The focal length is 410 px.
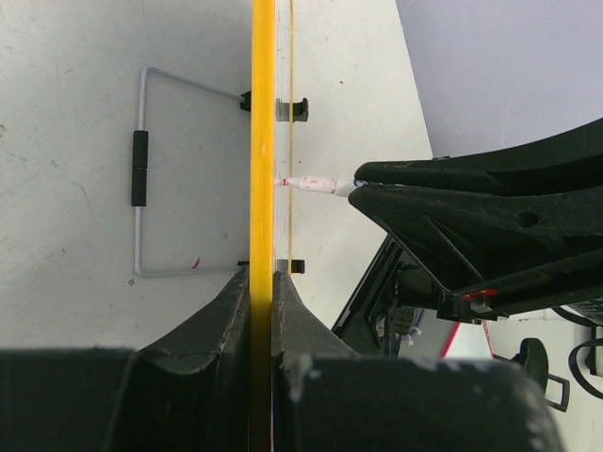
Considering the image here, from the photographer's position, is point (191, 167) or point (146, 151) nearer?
point (146, 151)

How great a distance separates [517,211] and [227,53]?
0.895 ft

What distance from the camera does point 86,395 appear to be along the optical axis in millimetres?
31

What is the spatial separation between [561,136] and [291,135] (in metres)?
0.27

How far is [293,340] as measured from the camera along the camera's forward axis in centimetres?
8.2

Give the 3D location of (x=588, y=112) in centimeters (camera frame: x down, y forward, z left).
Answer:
(-17.0, 63.2, -42.9)

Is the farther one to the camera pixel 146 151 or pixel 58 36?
pixel 146 151

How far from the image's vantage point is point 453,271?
226mm

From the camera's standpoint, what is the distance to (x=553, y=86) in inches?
24.92

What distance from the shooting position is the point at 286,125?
0.41 m

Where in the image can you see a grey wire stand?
[140,170]

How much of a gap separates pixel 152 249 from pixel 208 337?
23.0 centimetres

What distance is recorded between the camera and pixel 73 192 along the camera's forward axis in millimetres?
249

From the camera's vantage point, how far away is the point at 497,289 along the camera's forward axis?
21.4 centimetres

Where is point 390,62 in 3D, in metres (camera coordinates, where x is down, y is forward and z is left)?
(-0.242, 0.612, -0.131)

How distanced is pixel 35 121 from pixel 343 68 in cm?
36.9

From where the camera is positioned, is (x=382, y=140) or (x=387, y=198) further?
(x=382, y=140)

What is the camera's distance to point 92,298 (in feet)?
0.85
